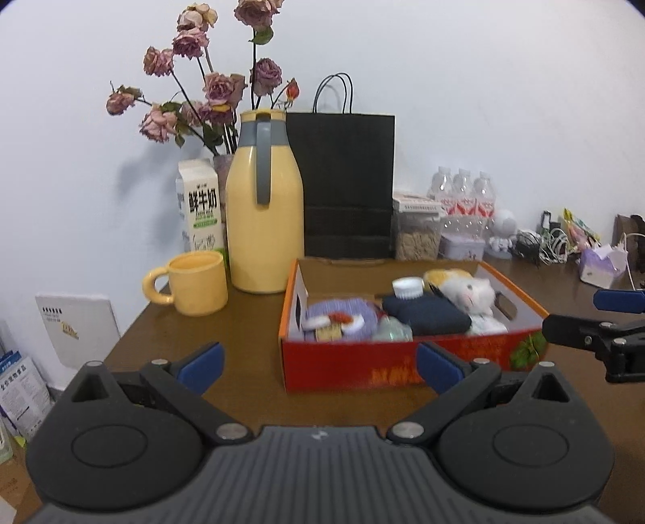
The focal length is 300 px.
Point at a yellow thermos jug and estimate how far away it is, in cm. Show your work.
Location: (264, 210)
Edge pixels: (225, 201), (303, 200)
Size in the image = sqrt((303 - 225)^2 + (201 - 200)^2) = 78 px
Real size ≈ 13.2 cm
Depth = focal length * real size / size in the image = 300 * 13.2 / 78 = 50.8 cm
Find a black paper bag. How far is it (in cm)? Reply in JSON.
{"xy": [343, 181], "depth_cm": 60.7}
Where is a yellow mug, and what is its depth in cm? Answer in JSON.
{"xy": [194, 282], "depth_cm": 42.3}
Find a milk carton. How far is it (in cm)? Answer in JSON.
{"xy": [200, 206], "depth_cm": 54.3}
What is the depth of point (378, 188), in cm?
60.6
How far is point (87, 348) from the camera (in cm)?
84.5
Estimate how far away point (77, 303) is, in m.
0.782
